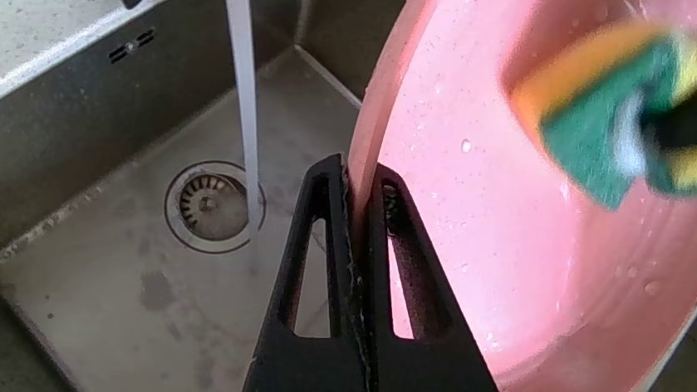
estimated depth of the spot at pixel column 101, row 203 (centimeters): 60.5
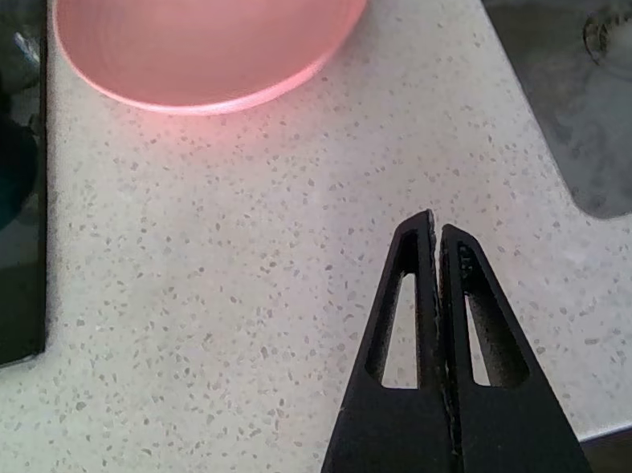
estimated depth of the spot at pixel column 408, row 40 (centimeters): 34.0
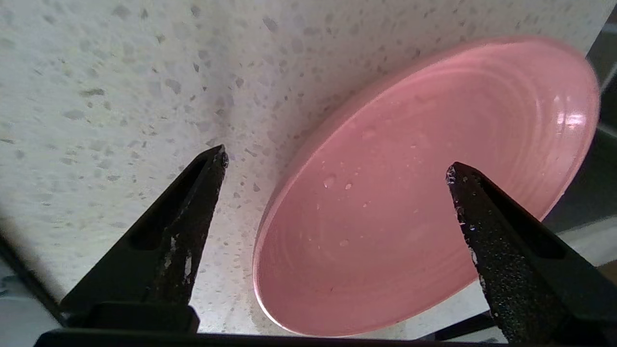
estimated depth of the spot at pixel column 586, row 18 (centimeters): 15.9
